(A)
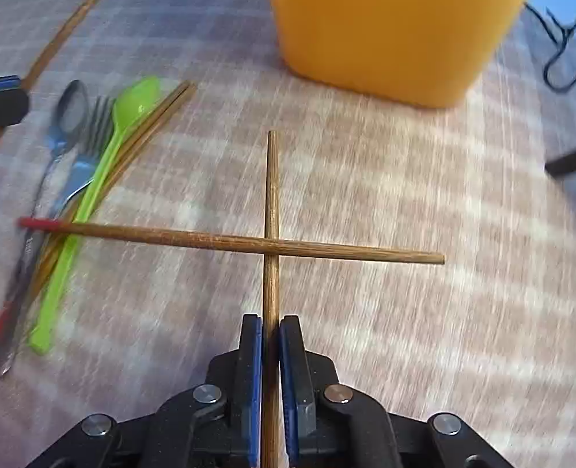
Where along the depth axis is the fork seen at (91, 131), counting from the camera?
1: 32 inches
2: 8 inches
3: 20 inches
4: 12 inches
2

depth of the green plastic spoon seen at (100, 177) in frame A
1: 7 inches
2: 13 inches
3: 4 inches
1

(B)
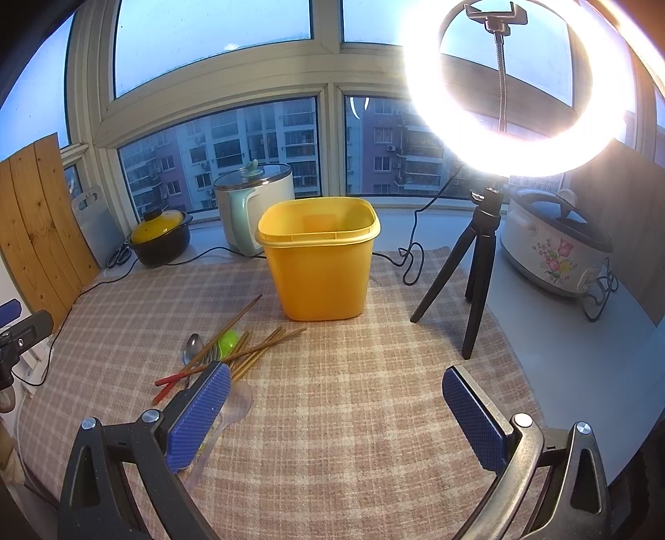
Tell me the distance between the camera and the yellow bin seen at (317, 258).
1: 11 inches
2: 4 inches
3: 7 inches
1

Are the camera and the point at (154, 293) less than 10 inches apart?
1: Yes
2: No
2

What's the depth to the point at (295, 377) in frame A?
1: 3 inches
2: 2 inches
1

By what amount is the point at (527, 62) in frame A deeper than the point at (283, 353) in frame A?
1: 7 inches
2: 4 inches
2

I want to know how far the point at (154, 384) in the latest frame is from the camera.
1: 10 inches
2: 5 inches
1

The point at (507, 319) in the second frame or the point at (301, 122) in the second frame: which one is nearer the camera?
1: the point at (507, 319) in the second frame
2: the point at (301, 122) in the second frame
1

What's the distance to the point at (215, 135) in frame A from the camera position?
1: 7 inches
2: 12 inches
1

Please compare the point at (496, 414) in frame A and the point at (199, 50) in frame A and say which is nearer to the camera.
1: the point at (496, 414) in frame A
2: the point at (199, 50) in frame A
1

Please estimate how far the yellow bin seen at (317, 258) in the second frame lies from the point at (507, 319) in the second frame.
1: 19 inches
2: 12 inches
2

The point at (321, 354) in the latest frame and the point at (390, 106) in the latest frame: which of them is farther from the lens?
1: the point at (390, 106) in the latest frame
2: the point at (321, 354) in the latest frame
1

